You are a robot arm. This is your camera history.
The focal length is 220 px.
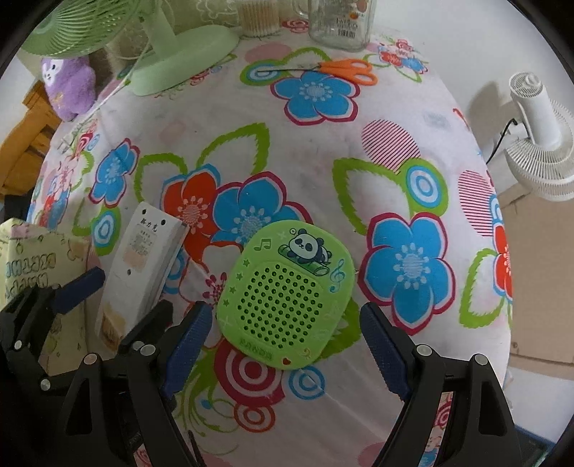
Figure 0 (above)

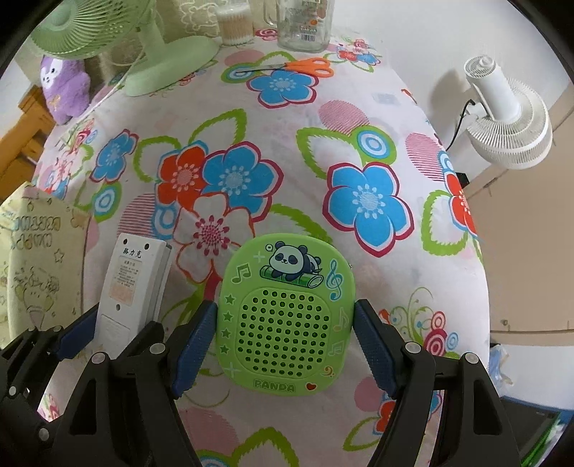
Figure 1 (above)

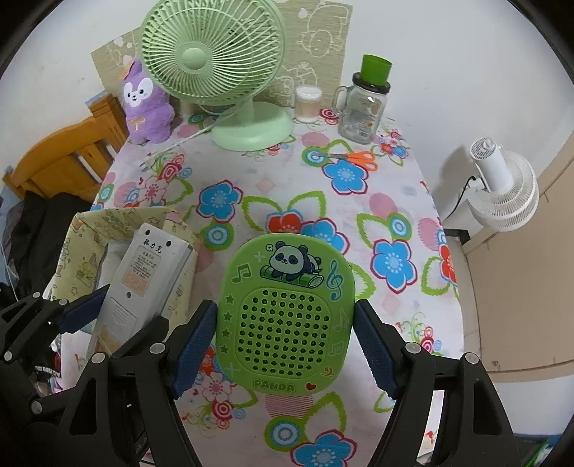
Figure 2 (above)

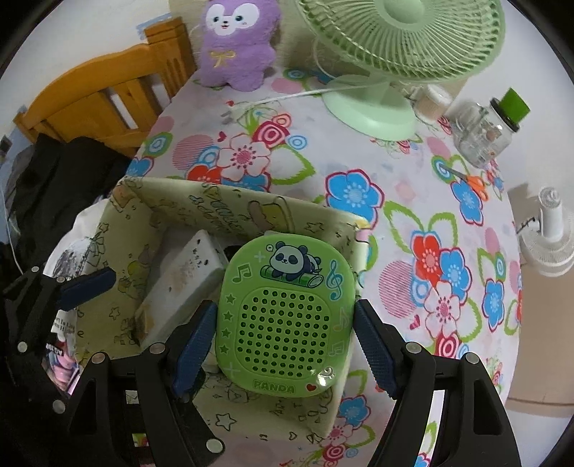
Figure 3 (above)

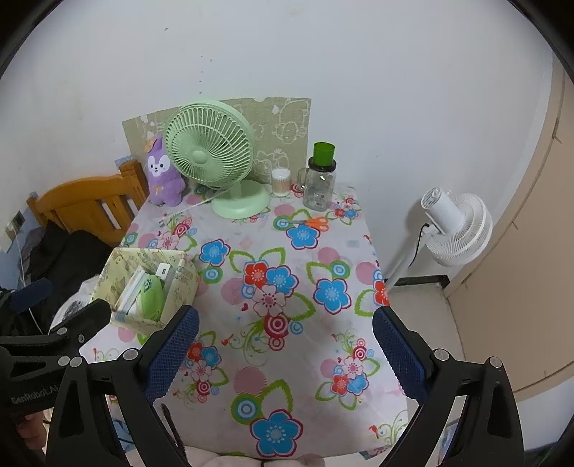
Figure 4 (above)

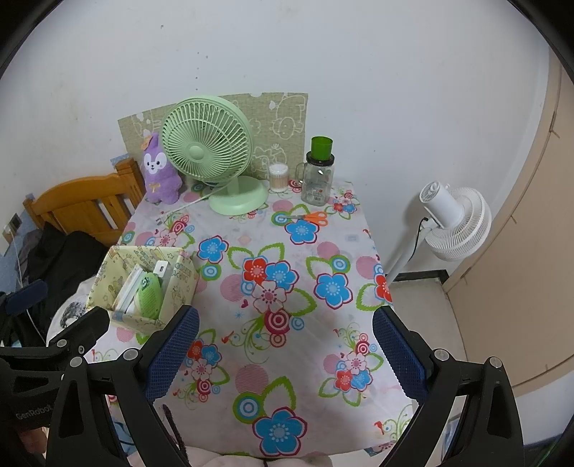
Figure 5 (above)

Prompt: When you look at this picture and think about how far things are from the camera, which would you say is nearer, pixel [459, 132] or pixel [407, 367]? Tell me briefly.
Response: Looks like pixel [407, 367].

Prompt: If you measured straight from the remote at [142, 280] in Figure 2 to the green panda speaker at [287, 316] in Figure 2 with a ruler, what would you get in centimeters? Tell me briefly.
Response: roughly 9.6 cm

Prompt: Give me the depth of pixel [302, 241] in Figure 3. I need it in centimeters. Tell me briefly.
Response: Its depth is about 11.9 cm.

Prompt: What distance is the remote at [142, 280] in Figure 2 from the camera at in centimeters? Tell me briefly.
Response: Depth: 12.1 cm.

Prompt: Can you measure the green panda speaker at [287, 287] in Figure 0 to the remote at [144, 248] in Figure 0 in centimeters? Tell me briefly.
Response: Around 10.3 cm, point to point.

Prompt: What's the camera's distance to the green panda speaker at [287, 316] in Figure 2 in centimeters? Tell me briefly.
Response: The green panda speaker at [287, 316] in Figure 2 sits about 11.2 cm away.

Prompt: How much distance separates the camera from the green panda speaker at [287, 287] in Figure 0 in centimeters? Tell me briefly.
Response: 13.2 cm, roughly.

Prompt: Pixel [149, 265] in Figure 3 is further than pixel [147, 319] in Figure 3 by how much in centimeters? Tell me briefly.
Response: Depth difference is 3.8 cm.

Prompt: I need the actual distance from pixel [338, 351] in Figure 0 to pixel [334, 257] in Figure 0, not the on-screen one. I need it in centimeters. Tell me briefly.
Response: I'd say 6.2 cm.

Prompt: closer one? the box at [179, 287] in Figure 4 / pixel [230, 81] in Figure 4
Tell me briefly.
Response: The closer one is the box at [179, 287] in Figure 4.

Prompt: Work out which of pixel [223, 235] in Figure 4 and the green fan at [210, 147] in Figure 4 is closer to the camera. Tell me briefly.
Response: The nearer one is the green fan at [210, 147] in Figure 4.

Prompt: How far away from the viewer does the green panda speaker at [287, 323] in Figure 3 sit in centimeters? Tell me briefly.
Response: 11.3 cm or so.

